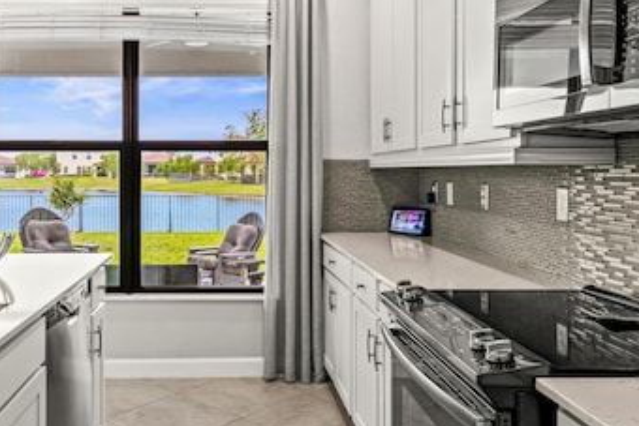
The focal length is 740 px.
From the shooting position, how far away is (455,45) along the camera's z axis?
2.76m

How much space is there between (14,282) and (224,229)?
226cm

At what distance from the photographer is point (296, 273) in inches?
166

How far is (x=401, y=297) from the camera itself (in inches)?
89.3

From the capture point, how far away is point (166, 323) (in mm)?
4323

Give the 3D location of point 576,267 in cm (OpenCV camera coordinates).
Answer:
(83, 17, 256)

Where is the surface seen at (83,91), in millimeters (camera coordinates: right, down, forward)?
(-1413, -729, 4279)

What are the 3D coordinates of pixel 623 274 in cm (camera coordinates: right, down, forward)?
(86, 17, 227)

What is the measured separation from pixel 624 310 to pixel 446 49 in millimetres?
1212

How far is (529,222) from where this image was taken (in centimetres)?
293

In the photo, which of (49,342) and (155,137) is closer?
(49,342)

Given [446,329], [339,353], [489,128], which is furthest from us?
[339,353]

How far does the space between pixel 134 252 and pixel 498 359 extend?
10.5 feet

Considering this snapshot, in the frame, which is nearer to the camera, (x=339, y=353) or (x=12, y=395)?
(x=12, y=395)

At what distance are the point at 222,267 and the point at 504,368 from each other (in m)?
3.14

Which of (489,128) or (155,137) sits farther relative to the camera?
(155,137)

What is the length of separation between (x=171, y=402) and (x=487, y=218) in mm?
1847

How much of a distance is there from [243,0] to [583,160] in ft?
8.27

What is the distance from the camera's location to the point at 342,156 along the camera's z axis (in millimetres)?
4371

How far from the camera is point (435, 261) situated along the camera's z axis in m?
3.10

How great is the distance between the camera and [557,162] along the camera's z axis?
7.47 feet

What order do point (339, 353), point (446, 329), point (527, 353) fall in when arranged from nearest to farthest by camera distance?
point (527, 353) → point (446, 329) → point (339, 353)

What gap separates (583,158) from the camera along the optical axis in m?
2.26
